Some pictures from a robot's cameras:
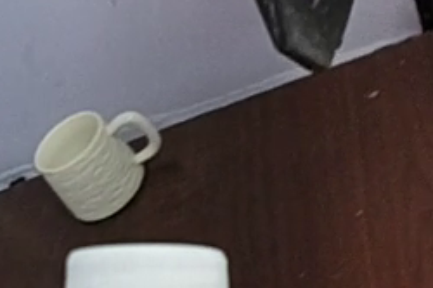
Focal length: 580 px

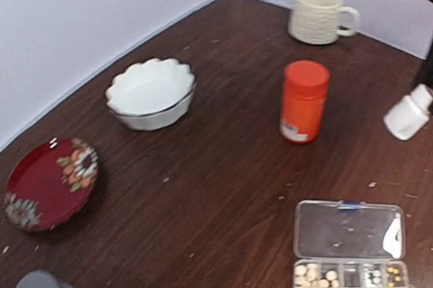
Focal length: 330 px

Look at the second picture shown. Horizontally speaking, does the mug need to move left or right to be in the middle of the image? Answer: Left
